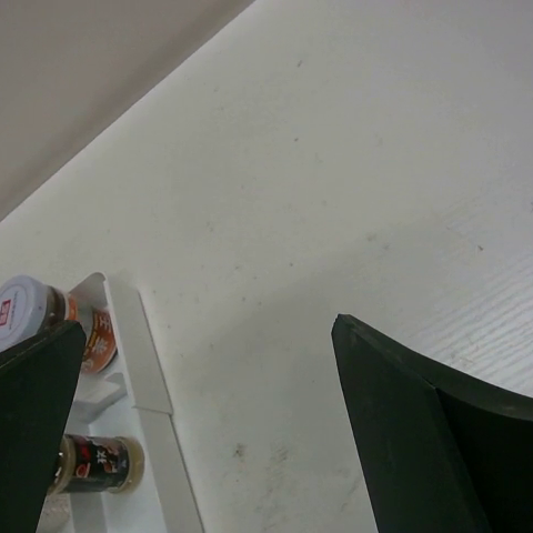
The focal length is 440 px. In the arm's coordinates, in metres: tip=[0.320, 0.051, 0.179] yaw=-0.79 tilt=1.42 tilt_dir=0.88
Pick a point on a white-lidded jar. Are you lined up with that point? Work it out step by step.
White-lidded jar: at (26, 305)
Spot straight below the gripper: (356, 408)
Error right in the image ≈ -0.200 m
Error up in the image ≈ 0.080 m
Image right, in the arm's axes = (cos(yaw), sin(yaw)) = (cos(-0.79), sin(-0.79)) = (0.704, -0.710)
Image up, in the arm's axes = (-sin(yaw), cos(yaw)) = (0.710, 0.704)
Move = error right × image right + error up × image up = -0.200 × (0.704, -0.710) + 0.080 × (0.710, 0.704) = (-0.084, 0.198) m
New position = tip + move = (0.320, 0.051) + (-0.084, 0.198) = (0.236, 0.249) m
Distance to move = √((-0.084)² + 0.198²) = 0.215 m
Lined up (within 0.02 m)? 0.215 ≥ 0.02, so no
